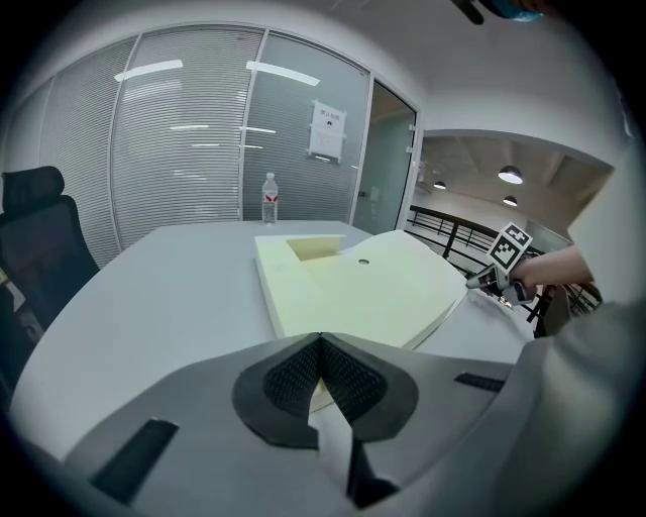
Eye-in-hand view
Depth ordering question: the surface at (193, 322) in front of the surface at (196, 185) relative to the camera?
Yes.

Estimate the camera's range to the surface at (337, 349). Give it in inches. Just the number.
3.4

is the camera less than 30 in away from the surface at (220, 212)
No.

Which is at a greater distance from the camera, the surface at (329, 380) or the surface at (245, 192)?
surface at (245, 192)

